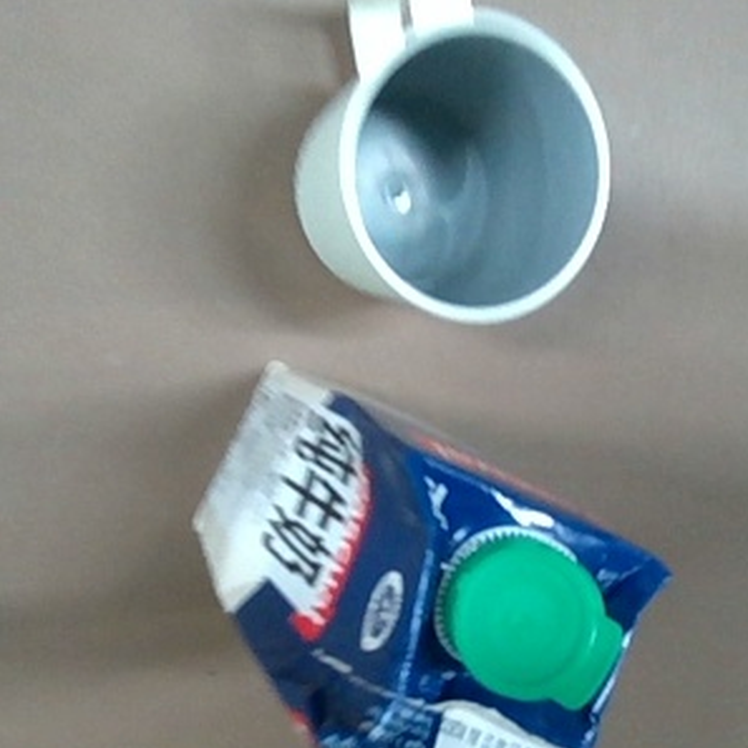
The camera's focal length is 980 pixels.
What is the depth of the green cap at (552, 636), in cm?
18.7
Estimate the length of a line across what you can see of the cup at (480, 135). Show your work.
Physical size ~ 7.9 cm
Endpoints: (344, 93), (609, 176)
Size in pixels = sqrt((609 - 344)**2 + (176 - 93)**2) = 278 px
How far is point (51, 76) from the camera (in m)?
0.32
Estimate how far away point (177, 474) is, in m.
0.36
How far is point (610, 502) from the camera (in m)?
0.42
